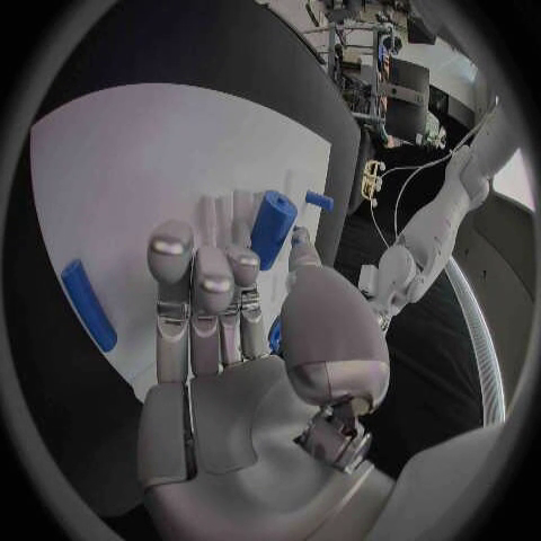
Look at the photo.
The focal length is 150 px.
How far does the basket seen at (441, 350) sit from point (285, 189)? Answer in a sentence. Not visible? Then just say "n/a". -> n/a
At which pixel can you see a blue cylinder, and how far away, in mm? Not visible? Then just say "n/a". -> (271, 229), 131 mm
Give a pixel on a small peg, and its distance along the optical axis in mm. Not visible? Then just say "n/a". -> (319, 202), 204 mm
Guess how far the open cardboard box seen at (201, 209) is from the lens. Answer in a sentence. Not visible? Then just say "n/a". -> n/a
